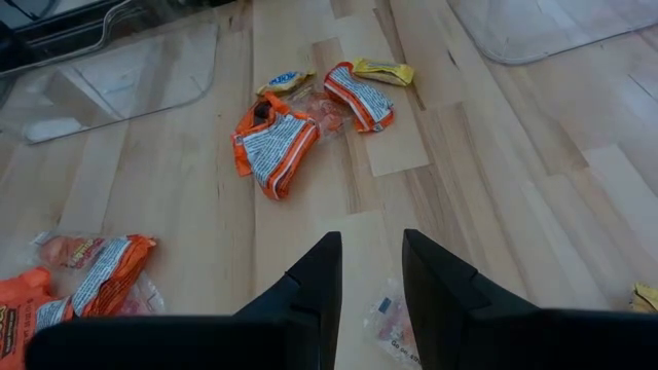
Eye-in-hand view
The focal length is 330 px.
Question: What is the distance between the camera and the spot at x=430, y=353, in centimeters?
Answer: 7.7

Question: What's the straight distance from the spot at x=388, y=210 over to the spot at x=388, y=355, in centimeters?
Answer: 9.0

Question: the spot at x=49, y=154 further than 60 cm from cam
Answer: nope

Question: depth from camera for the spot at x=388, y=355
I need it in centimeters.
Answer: 18.5

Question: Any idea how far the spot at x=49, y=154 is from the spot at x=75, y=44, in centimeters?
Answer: 18.8

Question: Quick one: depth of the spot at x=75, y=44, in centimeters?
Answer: 44.0

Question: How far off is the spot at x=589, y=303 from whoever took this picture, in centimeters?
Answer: 17.7

